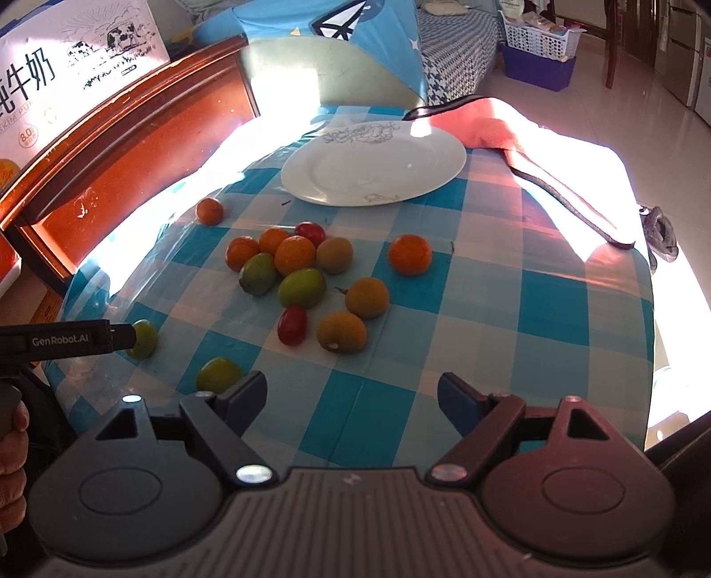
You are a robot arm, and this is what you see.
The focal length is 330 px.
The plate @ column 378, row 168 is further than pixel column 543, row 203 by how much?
About 2.8in.

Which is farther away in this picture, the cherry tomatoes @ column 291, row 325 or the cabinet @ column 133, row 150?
The cabinet.

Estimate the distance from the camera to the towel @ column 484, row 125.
About 13.2in.

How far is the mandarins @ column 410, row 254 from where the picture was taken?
About 9.1in.

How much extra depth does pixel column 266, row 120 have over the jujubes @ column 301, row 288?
About 11.8in.

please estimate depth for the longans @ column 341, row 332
About 8.0in.

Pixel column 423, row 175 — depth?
About 12.3in.

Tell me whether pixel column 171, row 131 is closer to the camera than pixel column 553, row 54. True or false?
True.

